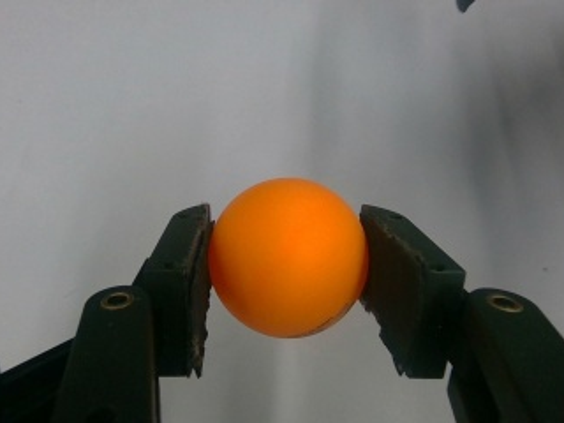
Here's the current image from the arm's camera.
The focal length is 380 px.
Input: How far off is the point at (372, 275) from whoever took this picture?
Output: Roughly 3.3 in from the viewpoint.
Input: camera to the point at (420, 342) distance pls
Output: Looks like 2.7 in.
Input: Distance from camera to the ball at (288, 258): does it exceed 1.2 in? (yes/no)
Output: yes
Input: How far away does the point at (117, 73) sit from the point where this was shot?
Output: 9.4 in or so.
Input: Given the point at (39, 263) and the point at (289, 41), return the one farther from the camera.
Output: The point at (289, 41) is the more distant one.
